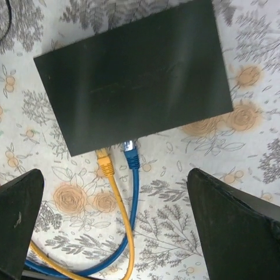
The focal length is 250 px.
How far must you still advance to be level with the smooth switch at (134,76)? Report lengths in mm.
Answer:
106 mm from the fingertips.
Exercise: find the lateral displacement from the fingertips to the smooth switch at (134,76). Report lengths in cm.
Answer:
Probably 1.7 cm right.
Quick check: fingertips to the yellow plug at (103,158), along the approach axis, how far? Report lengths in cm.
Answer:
Still 7.0 cm.
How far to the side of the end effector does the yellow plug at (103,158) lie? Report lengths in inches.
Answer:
It's 0.5 in left.
